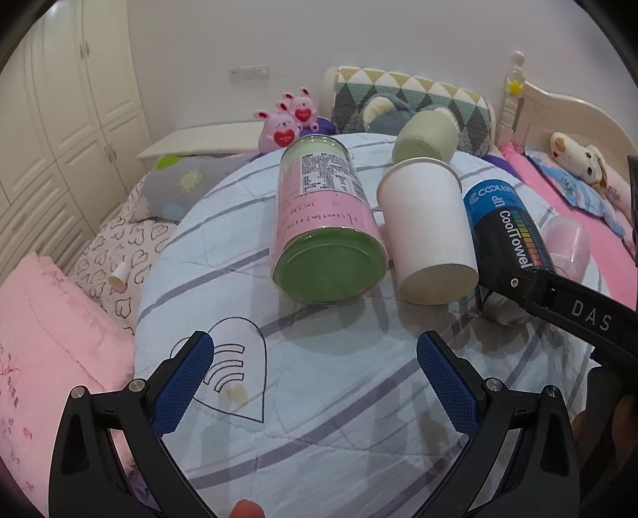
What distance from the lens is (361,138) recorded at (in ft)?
1.153

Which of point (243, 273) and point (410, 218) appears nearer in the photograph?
point (410, 218)

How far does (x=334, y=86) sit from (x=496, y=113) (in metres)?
0.782

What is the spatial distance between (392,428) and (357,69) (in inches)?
45.38

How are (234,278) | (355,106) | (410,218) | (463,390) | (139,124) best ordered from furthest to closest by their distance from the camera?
(139,124), (355,106), (234,278), (410,218), (463,390)

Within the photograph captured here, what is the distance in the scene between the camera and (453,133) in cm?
25.3

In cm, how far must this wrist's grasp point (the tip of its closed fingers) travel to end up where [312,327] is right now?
1.7

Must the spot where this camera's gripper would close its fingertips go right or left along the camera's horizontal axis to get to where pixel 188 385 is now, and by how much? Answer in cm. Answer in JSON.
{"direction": "left", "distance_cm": 5.0}

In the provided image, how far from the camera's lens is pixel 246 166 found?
0.292 metres

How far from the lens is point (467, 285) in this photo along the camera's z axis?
0.425ft

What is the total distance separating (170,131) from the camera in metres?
1.329

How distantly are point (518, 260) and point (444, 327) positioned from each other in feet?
0.217

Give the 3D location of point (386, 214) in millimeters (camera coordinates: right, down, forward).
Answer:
(53, -35, 171)

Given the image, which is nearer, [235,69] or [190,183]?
[190,183]

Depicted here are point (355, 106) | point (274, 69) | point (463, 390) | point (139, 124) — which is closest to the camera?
point (463, 390)

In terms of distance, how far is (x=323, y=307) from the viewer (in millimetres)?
156

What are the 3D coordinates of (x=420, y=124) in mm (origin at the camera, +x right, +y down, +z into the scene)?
(128, -165, 242)

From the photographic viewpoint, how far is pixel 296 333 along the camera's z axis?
14.4cm

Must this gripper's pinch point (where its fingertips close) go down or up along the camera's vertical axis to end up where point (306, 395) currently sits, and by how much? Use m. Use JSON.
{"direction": "down", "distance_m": 0.037}

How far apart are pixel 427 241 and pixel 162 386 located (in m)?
0.147

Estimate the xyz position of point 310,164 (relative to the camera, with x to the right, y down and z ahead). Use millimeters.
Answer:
(-2, -65, 157)

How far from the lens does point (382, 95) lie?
2.416 feet

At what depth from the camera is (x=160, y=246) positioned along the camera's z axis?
0.821 m

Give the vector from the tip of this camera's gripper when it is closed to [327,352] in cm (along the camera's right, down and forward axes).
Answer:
(0.9, 1.8, 0.5)

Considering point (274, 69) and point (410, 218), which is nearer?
point (410, 218)

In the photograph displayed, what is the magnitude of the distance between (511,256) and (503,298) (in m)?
0.028

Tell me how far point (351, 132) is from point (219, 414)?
973mm
